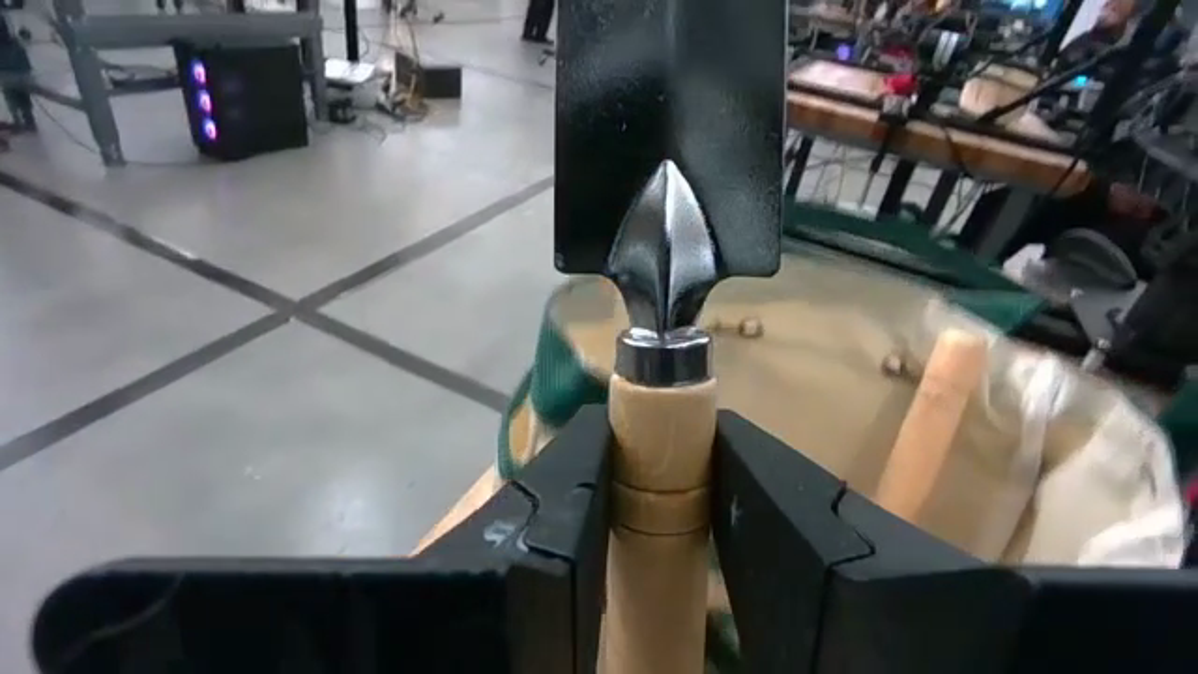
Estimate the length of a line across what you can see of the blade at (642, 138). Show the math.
Physical span ~ 3.6 cm
Edges: (556, 138), (781, 138)
Apparent span = 781 - 556 = 225 px
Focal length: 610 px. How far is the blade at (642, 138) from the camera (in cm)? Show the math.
Depth = focal length * physical span / apparent span = 610 * 3.6 / 225 = 9.8 cm
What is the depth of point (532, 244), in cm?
248.6
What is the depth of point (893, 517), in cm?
6.7
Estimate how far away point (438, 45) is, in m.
4.53
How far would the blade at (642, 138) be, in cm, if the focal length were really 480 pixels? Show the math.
Depth = focal length * physical span / apparent span = 480 * 3.6 / 225 = 7.7 cm
